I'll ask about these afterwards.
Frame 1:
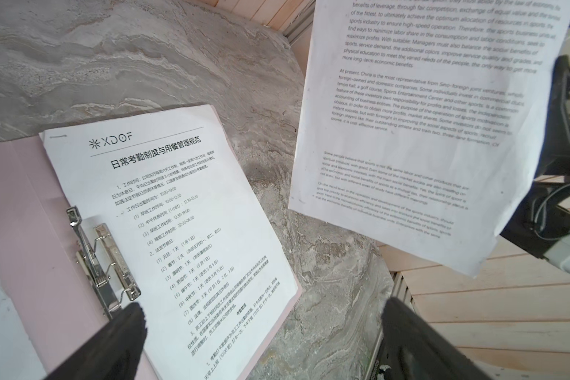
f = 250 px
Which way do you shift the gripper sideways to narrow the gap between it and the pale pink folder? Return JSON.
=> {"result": "left"}
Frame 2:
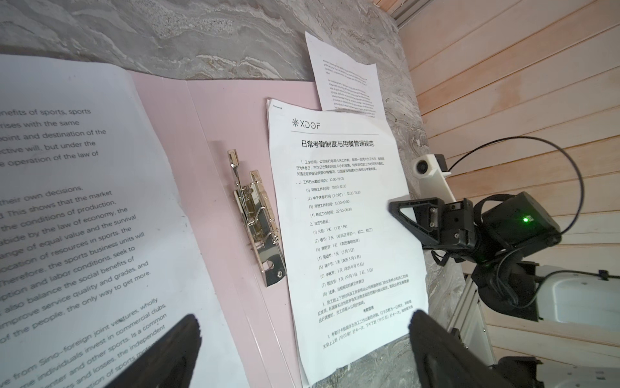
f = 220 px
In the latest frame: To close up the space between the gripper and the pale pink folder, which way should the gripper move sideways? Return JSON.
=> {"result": "left"}
